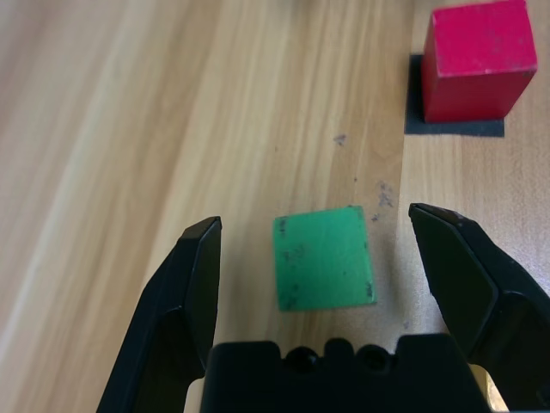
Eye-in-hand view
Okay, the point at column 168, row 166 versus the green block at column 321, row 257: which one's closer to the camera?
The green block at column 321, row 257.
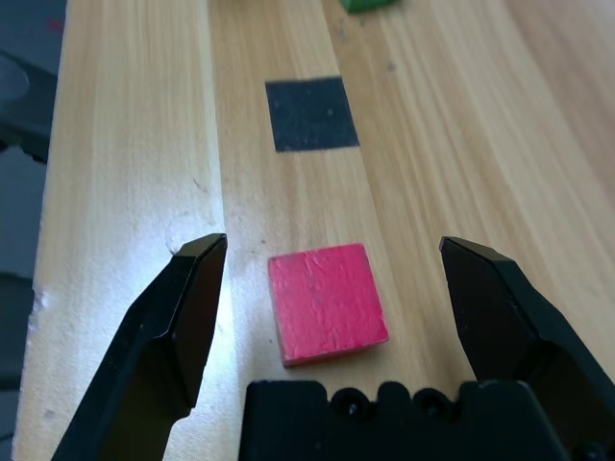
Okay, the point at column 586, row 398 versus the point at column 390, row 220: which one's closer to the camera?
The point at column 586, row 398.
